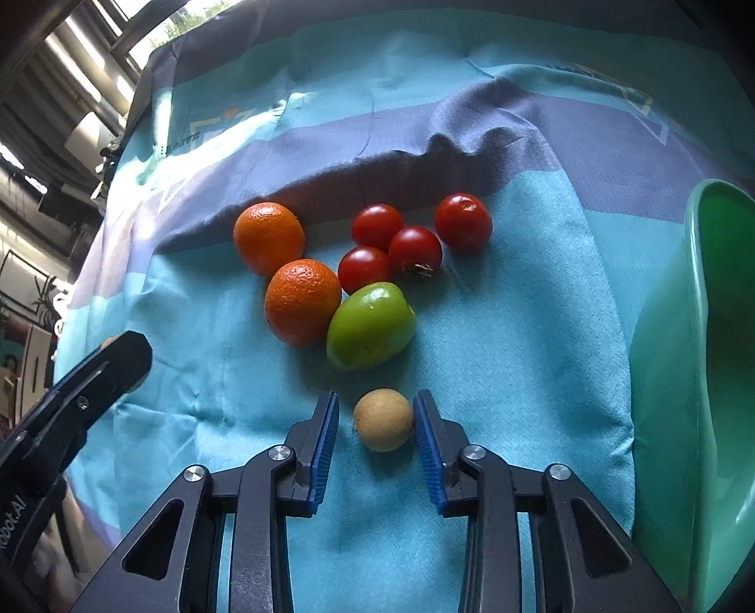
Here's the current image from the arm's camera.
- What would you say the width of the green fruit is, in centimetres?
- About 4.1 centimeters, judging by the image.
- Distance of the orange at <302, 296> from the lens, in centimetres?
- Roughly 12.5 centimeters.
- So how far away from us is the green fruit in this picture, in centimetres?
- Looks like 11.8 centimeters.
